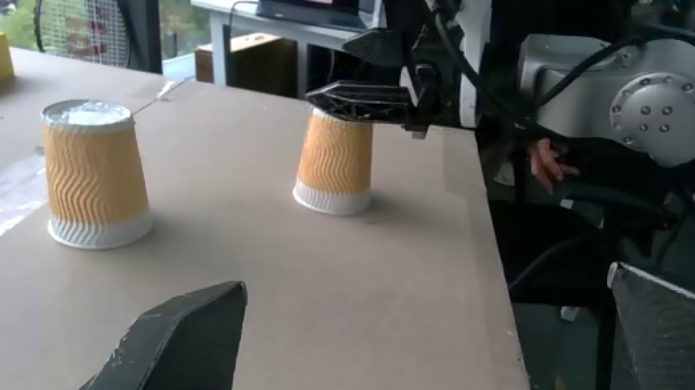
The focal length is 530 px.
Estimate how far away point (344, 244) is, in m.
0.413
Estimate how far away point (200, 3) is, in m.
1.331
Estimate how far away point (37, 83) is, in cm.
59.0
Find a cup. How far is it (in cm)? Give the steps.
Location: (96, 184)
Edges: (93, 100), (101, 248)
Span in pixels = √((101 − 93)² + (248 − 100)²) = 148 px
True span ≈ 9.9 cm
Distance from the camera = focal length × true span ÷ span in pixels = 530 × 9.9 ÷ 148 = 35.5 cm
